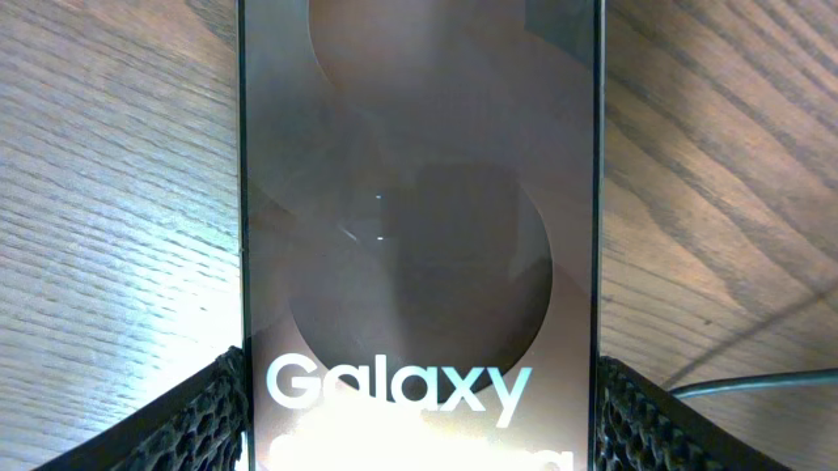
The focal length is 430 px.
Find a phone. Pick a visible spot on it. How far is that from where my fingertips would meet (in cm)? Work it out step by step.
Where the fingertips would meet: pixel (418, 386), depth ≈ 9.5 cm
Phone: pixel (420, 102), depth ≈ 8.6 cm
Forward = object depth − fingertip depth = 8.6 − 9.5 = -0.9 cm
Right of the fingertips ≈ 0.1 cm
Down from the fingertips ≈ -6.1 cm
Distance = √(forward² + right² + down²) = √((-0.9)² + 0.1² + (-6.1)²) = 6.2 cm
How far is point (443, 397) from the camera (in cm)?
9.0
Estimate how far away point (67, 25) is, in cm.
10.2
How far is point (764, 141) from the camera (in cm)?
14.4
